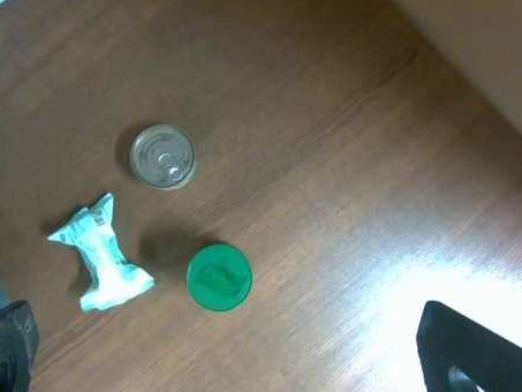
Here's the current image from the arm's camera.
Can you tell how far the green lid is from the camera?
37.1 cm
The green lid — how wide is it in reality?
6.4 cm
